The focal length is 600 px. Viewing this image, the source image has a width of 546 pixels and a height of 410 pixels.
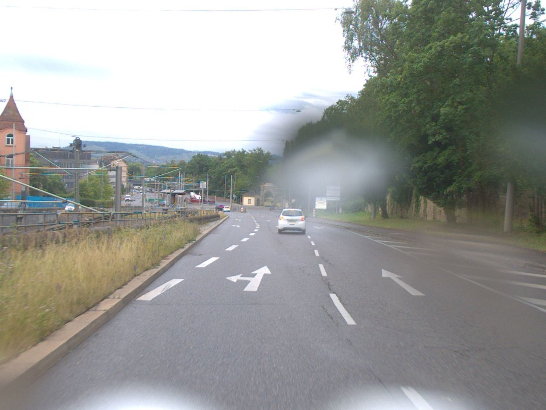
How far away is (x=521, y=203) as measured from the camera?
33589 millimetres

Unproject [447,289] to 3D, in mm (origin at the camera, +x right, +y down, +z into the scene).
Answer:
(3527, 1628, 12222)

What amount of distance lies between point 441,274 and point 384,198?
4320 centimetres

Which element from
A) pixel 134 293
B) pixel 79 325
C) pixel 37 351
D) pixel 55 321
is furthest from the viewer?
pixel 134 293

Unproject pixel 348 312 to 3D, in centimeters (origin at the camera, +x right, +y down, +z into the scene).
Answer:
(116, 158, 928)

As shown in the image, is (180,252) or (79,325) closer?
(79,325)

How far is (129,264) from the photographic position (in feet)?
39.7

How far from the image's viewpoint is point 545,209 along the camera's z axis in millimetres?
30872

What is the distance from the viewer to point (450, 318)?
878cm

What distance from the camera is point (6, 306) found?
6.26m

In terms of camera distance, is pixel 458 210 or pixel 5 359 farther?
pixel 458 210

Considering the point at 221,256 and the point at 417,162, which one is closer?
the point at 221,256

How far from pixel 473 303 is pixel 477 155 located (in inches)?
762

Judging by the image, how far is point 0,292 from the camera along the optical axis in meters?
6.82

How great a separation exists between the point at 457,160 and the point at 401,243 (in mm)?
6637

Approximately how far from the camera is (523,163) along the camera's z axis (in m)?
22.4

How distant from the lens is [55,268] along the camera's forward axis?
31.1ft

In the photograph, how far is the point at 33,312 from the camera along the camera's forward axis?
6.48m

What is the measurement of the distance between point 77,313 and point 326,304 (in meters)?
4.04

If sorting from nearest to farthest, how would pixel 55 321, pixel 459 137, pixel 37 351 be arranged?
pixel 37 351
pixel 55 321
pixel 459 137

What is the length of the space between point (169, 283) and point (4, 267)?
161 inches

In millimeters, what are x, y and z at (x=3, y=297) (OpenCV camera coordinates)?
(-3210, 1056, 7160)

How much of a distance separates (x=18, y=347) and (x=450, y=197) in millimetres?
33722
